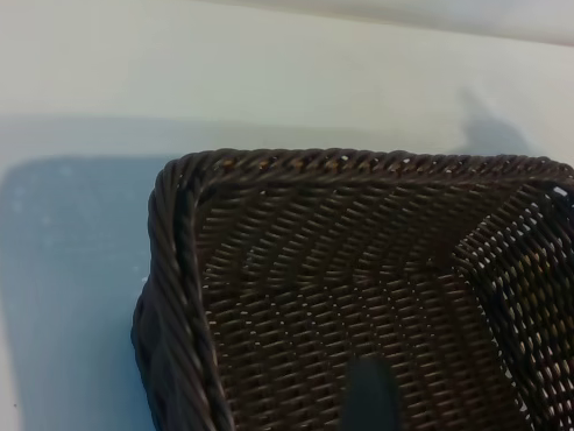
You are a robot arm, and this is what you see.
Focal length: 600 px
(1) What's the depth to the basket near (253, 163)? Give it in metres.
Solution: 0.231
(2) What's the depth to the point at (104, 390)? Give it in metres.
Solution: 0.249
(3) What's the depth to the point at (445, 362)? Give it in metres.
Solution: 0.336
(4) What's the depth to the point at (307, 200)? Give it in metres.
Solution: 0.258
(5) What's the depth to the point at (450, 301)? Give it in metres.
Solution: 0.357
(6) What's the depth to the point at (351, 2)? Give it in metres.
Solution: 0.439
